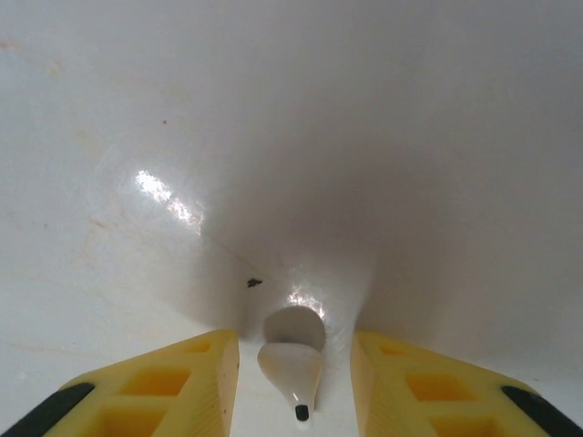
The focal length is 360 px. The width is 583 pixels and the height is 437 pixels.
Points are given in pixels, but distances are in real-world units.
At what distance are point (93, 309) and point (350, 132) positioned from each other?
3.34 inches

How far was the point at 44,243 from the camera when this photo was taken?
93 mm

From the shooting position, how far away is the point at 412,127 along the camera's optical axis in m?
0.069

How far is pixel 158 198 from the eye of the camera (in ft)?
0.270

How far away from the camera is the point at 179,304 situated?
9.5 cm

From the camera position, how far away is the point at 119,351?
106mm

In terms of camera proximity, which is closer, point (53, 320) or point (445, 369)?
point (445, 369)

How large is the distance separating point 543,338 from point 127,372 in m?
0.093

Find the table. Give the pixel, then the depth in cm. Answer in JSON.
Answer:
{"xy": [274, 137], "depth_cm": 7.3}

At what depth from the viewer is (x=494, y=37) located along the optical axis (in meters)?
0.061

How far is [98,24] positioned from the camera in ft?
0.224

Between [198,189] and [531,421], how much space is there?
0.240 feet

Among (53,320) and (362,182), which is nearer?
(362,182)

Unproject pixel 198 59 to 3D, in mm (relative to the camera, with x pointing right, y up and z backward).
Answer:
(-18, 31, -69)

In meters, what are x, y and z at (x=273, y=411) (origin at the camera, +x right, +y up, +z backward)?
(-0.005, -0.058, -0.108)

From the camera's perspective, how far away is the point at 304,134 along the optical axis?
0.236 ft

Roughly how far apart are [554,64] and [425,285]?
4.9cm
